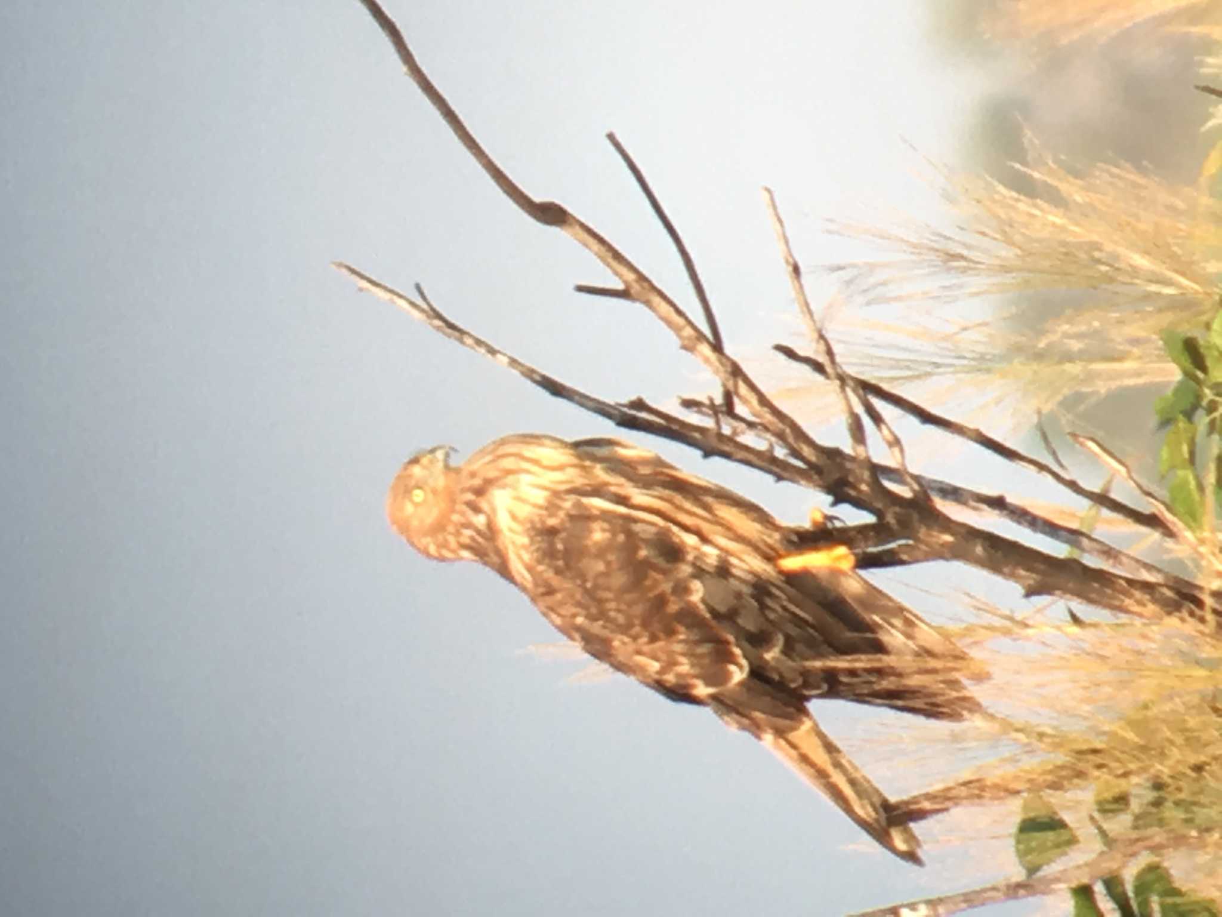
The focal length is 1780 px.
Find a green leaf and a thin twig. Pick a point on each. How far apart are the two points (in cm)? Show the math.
Green leaf: at (1041, 834), depth ≈ 143.0 cm
Thin twig: at (985, 443), depth ≈ 138.3 cm
Offset across the image ≈ 31.8 cm
Depth offset = 143.0 − 138.3 = 4.7 cm
Distance = √(offset across the image² + depth offset²) = √(31.8² + 4.7²) = 32.1 cm
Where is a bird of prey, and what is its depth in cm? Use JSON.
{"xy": [685, 596], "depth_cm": 147.2}
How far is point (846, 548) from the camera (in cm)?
134.0
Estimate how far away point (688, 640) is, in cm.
147.8
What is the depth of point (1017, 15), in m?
1.91
